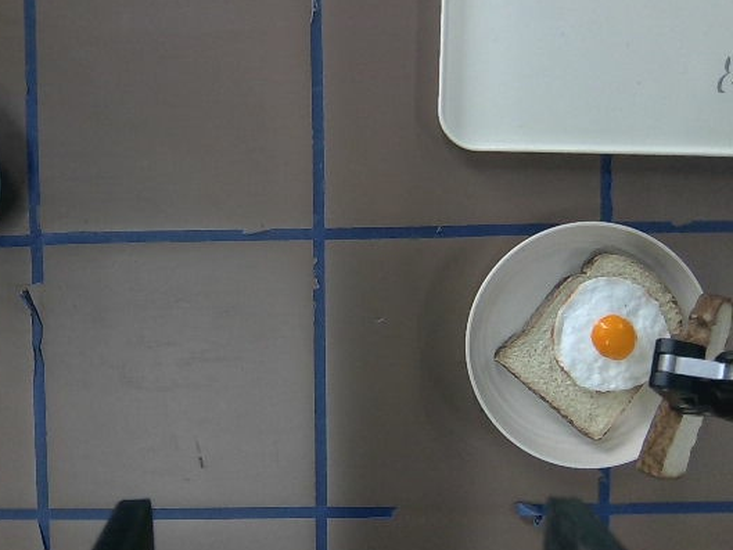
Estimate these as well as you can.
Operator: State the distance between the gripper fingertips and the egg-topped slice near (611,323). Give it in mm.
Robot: 422 mm
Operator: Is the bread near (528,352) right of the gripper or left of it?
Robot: right
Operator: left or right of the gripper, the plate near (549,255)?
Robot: right
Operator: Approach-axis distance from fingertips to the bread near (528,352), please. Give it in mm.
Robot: 360 mm
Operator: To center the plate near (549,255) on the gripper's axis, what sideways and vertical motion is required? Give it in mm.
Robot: 194 mm right, 40 mm up
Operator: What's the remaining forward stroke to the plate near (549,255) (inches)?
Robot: 14.7 in
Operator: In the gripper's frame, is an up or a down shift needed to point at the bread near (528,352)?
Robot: down
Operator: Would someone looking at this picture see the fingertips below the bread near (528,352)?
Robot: yes
